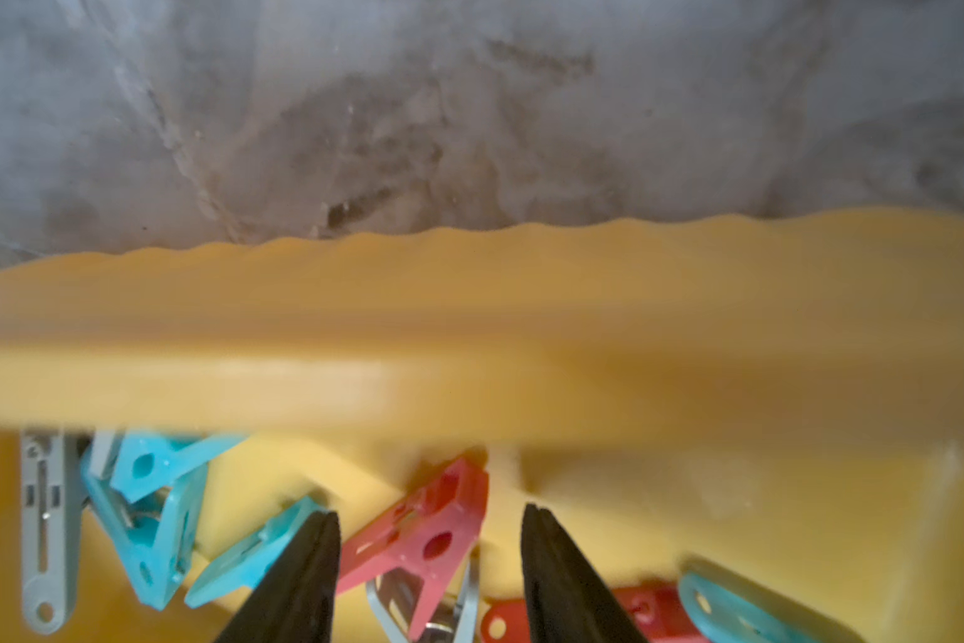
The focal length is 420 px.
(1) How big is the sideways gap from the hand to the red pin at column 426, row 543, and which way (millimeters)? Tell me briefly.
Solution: About 2 millimeters left, I think.
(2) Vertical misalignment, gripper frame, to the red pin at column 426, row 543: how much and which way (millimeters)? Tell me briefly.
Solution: You need 3 millimeters down.
